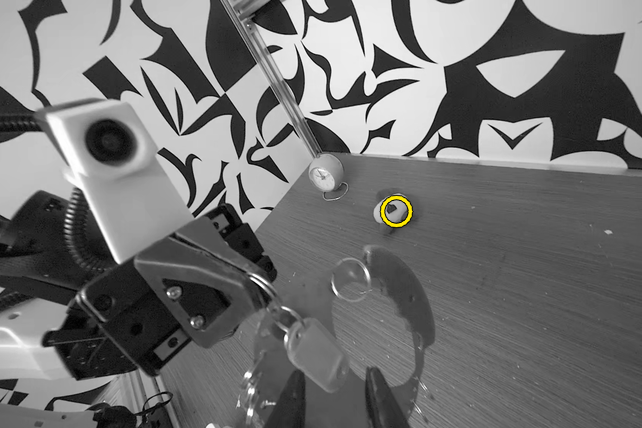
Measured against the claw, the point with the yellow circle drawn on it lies right.
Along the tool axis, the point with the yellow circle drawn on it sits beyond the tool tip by 0.418 metres.
